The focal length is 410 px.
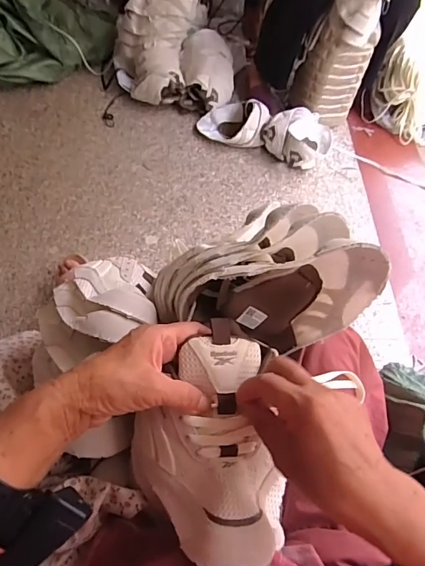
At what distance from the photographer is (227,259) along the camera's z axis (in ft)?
1.32

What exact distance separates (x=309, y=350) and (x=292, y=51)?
120.5cm

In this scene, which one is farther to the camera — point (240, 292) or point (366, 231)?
point (366, 231)

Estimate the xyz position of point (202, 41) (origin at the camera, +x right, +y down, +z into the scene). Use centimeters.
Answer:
(-3.4, -78.1, 143.5)

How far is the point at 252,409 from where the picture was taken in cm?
30.9

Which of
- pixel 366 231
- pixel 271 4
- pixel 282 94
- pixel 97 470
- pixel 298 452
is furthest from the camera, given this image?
pixel 282 94

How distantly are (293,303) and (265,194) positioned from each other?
2.821ft

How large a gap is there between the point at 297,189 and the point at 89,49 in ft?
2.84

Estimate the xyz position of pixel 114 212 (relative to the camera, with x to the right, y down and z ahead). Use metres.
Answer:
(-0.270, -0.189, 1.147)

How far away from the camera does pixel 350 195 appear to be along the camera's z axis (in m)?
1.28

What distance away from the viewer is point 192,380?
330 millimetres

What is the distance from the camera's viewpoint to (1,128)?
4.288ft

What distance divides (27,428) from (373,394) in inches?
24.47

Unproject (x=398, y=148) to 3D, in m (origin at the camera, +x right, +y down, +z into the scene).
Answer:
(0.628, -0.445, 1.451)

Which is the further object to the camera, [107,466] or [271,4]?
[271,4]

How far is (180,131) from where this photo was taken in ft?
4.52

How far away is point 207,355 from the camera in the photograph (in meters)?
0.33

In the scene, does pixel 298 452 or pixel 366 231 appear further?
pixel 366 231

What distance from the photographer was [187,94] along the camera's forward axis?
4.599 feet

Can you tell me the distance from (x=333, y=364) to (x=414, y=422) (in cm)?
36.5

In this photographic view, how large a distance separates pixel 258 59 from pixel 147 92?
0.39 m

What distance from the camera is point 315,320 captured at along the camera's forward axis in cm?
44.4

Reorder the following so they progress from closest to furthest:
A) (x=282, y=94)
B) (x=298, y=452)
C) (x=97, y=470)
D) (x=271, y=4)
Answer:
(x=298, y=452)
(x=97, y=470)
(x=271, y=4)
(x=282, y=94)
